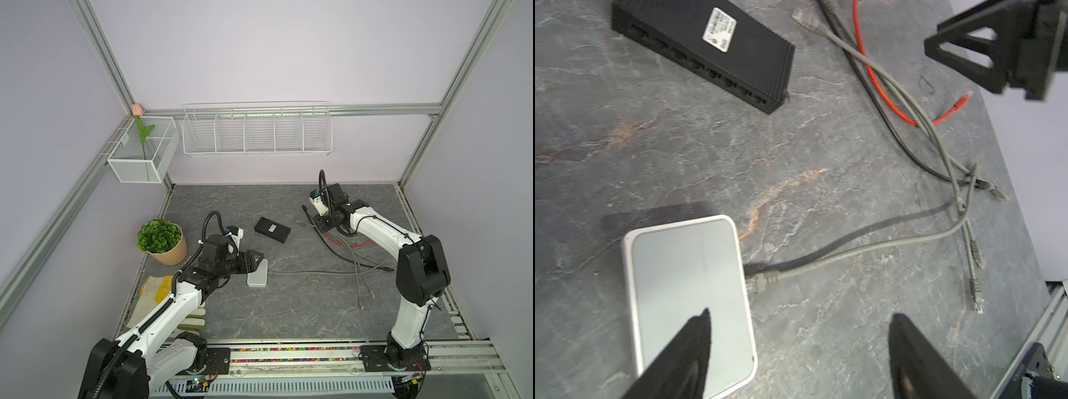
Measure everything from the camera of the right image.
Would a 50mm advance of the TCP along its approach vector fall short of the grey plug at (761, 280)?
yes
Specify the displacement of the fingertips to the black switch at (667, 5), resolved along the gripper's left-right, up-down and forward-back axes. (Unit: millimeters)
left 93mm / up 93mm / forward 186mm
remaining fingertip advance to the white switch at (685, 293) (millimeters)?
approximately 67mm
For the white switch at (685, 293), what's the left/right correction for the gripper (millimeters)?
left 66mm
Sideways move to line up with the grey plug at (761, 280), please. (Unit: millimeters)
left 23mm
